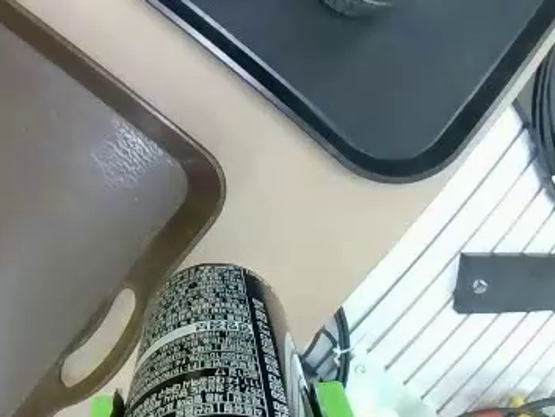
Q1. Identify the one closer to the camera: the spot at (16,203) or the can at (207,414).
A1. The can at (207,414).

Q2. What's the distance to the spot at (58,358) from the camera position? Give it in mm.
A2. 364 mm.

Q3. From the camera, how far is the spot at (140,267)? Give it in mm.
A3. 357 mm.

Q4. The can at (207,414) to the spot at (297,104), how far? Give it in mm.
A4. 266 mm.

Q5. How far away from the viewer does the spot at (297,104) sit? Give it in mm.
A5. 353 mm.

